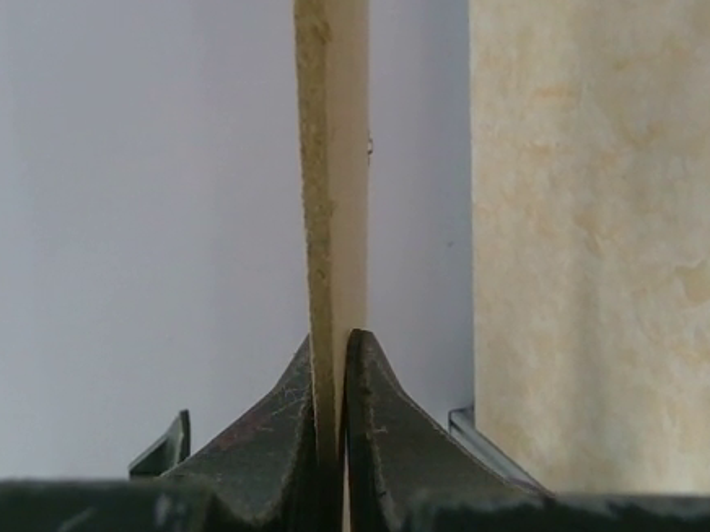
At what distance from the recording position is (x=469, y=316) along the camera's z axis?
84.8cm

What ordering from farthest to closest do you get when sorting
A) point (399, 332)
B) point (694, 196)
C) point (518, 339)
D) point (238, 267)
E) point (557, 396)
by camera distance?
point (399, 332)
point (238, 267)
point (518, 339)
point (557, 396)
point (694, 196)

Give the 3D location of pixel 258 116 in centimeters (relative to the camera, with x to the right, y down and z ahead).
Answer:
(-10.1, -15.7, 73.4)

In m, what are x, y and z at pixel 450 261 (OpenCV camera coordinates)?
(0.112, -0.006, 0.829)

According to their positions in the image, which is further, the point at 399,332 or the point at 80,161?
the point at 399,332

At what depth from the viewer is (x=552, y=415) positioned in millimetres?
657

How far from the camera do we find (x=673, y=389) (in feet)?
1.65

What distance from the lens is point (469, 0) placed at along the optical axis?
775 mm

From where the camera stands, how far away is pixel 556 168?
606mm

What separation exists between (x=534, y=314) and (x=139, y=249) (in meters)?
0.40

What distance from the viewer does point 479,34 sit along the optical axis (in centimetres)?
70.9

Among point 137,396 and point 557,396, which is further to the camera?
point 137,396

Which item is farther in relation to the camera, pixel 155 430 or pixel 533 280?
pixel 155 430

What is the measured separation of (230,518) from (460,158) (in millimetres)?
788

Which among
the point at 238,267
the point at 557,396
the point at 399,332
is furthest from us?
the point at 399,332

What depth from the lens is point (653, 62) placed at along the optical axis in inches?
18.85

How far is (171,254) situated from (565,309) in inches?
15.63

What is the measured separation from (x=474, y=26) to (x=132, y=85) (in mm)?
351

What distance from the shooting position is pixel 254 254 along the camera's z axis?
762 mm

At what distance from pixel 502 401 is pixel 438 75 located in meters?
0.36

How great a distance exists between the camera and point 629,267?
532mm

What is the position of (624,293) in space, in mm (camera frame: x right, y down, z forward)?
(206, 21, 538)

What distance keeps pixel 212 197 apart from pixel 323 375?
65.0 centimetres
